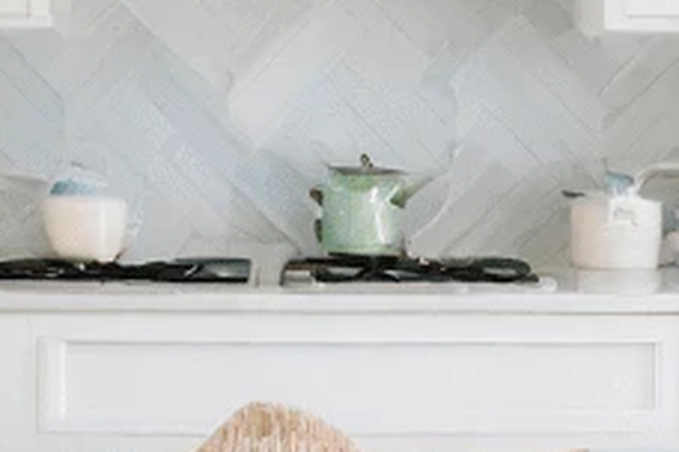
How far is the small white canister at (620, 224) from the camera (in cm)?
408.6
